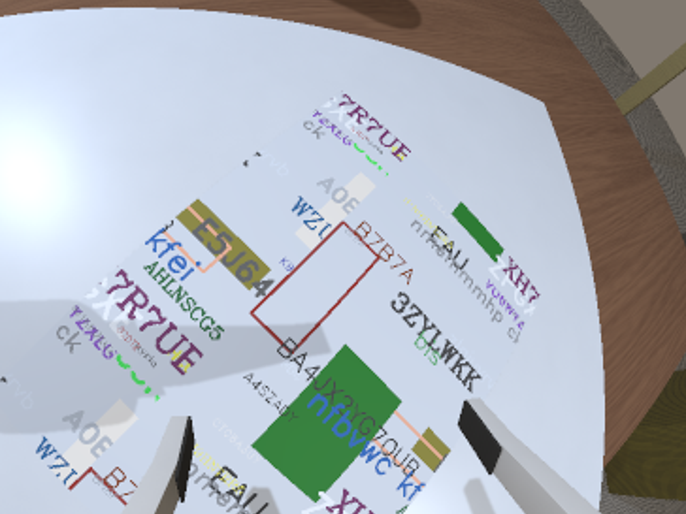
- Roughly how much farther back than the point at (300, 492) is the point at (223, 10)?
- Just about 9 cm.
- Roughly how much farther back than the point at (87, 441) is the point at (539, 70)?
- Just about 26 cm.
- Roughly how much farther back than the point at (149, 234) is the point at (526, 257)?
- Just about 9 cm.
- The point at (455, 422): less than 9 cm from camera? Return a boolean.
- False
